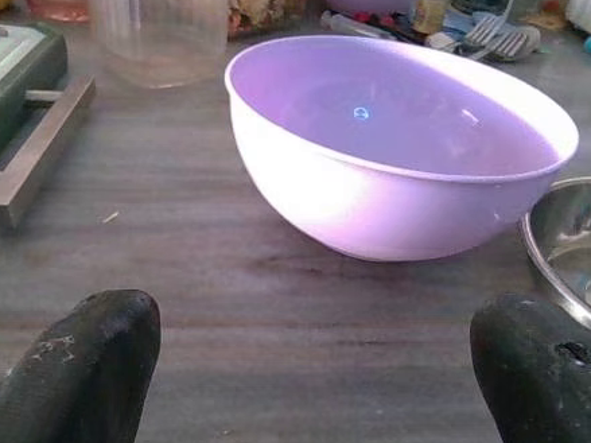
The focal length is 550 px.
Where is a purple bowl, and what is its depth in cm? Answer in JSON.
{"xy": [400, 143], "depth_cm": 26.7}
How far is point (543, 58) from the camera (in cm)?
50.0
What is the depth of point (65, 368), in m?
0.069
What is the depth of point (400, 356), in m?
0.195
